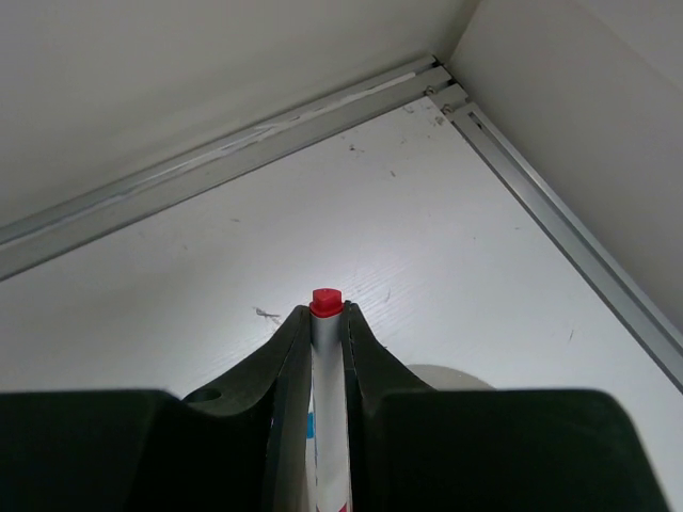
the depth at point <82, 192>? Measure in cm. 33.7
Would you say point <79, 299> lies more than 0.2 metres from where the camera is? Yes.
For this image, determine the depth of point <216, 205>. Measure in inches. 13.7
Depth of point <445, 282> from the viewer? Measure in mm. 358
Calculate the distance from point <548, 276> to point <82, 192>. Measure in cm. 40.3
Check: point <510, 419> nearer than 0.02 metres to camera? No.
